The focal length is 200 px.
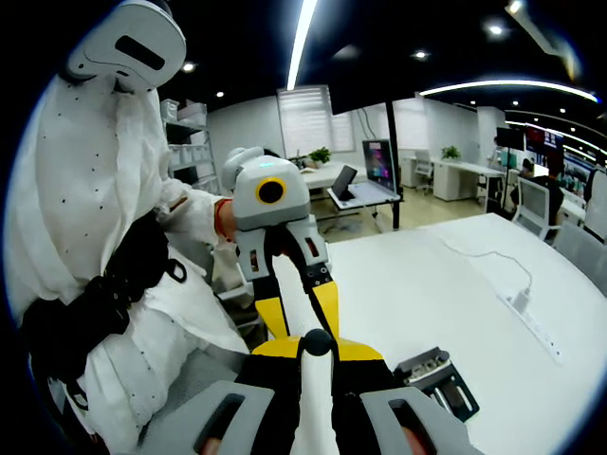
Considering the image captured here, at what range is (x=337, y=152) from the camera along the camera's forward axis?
4.245m

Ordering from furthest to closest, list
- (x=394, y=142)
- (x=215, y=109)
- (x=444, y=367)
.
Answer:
(x=215, y=109)
(x=394, y=142)
(x=444, y=367)

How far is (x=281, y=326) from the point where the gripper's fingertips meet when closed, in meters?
0.030

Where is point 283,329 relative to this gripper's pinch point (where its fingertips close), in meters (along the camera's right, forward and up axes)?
(-0.026, 0.011, -0.003)

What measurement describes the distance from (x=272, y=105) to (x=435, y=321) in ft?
15.293

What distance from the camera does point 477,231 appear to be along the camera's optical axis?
649 mm

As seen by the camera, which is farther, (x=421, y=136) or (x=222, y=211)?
(x=421, y=136)

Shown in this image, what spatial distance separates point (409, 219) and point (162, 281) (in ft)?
9.869

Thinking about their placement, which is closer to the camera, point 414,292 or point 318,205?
point 414,292

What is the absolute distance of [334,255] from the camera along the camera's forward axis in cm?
64.6

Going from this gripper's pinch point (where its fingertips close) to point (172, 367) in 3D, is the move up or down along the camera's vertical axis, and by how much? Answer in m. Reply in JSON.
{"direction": "down", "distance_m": 0.072}

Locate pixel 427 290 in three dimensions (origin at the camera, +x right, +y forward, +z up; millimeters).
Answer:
(285, 435, -123)

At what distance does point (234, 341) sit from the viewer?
0.227 metres

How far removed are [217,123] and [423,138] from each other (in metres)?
4.965

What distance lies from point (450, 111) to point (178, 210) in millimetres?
6482

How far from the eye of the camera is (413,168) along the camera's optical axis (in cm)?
388.7

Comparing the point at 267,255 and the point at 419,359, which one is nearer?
the point at 267,255

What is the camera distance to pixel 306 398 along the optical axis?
253 millimetres

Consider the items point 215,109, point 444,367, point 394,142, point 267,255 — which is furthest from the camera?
point 215,109

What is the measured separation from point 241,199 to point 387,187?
79.8cm

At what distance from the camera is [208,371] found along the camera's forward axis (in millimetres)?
210

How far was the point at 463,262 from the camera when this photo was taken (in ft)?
1.642

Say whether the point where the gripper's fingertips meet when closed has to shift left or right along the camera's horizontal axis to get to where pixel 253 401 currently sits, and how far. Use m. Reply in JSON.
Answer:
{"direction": "left", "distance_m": 0.023}

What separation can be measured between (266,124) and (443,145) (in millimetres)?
4556

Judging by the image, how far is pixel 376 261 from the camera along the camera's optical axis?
58.7cm

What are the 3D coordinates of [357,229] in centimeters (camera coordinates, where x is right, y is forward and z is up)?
(56.3, 253.7, 15.0)

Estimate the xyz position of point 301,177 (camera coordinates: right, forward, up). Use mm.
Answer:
(-11, 178, 59)
